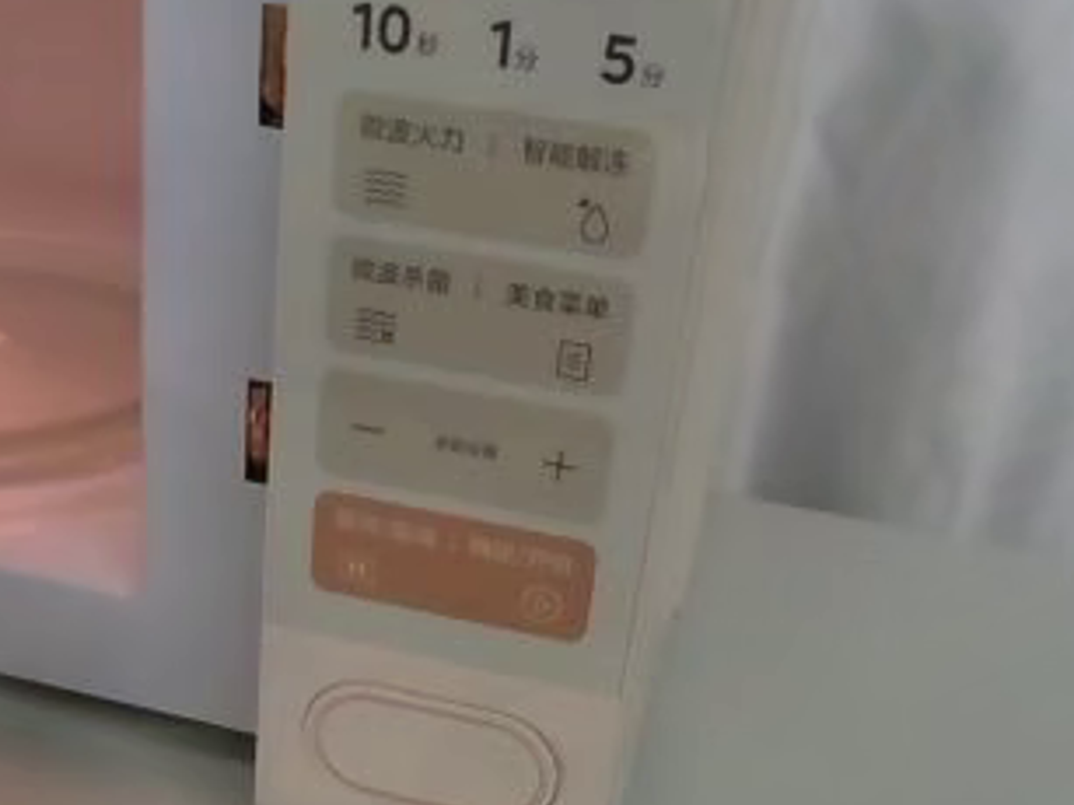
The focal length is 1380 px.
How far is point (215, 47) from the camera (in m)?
0.253
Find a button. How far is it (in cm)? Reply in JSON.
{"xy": [432, 750], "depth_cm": 30.3}
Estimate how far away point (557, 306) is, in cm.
25.6
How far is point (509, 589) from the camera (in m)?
0.282
